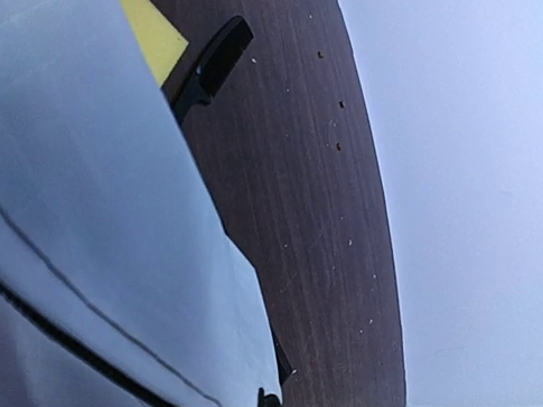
Prompt: pixel (380, 69) further from lens than pixel (348, 125)
[A] No [B] Yes
Response: B

Prompt: Tell me which of pixel (352, 347) and pixel (448, 6) sits nearer to the lens.
[A] pixel (352, 347) [B] pixel (448, 6)
Response: A

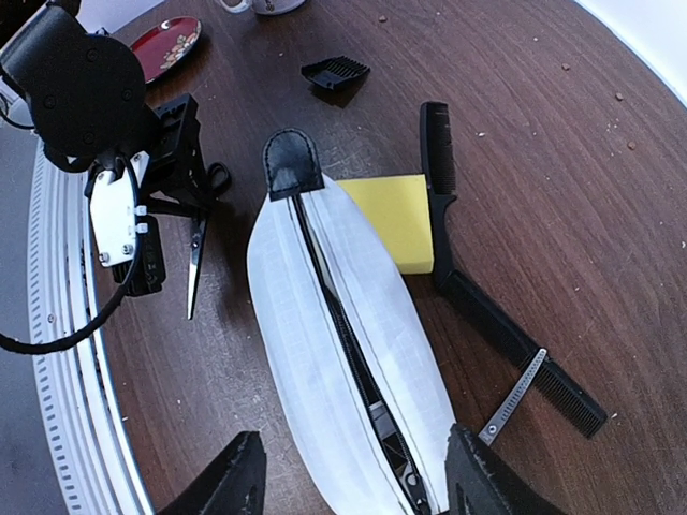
Prompt: pixel (355, 285) further from lens than pixel (574, 219)
[A] Yes [B] No
Response: B

Prompt: Tell me which of pixel (149, 387) and pixel (342, 326) sits nearer to the lens.
[A] pixel (342, 326) [B] pixel (149, 387)
Response: A

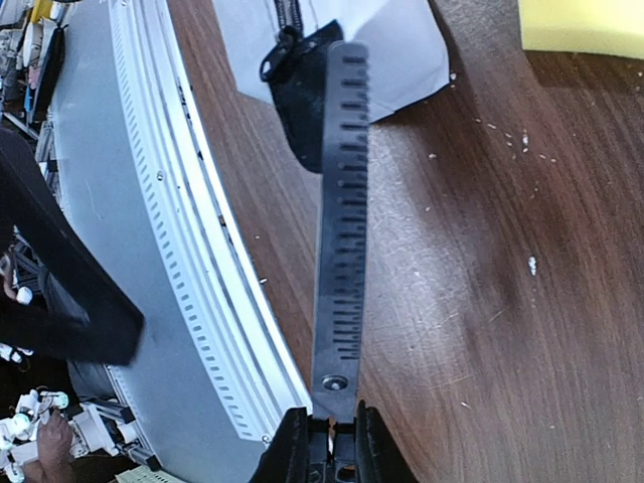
Prompt: pixel (388, 153) further from lens than pixel (158, 344)
[A] Yes [B] No
Response: B

Prompt: Tell me which of pixel (145, 316) and pixel (188, 39) sits nearer to the lens.
[A] pixel (188, 39) [B] pixel (145, 316)
Response: A

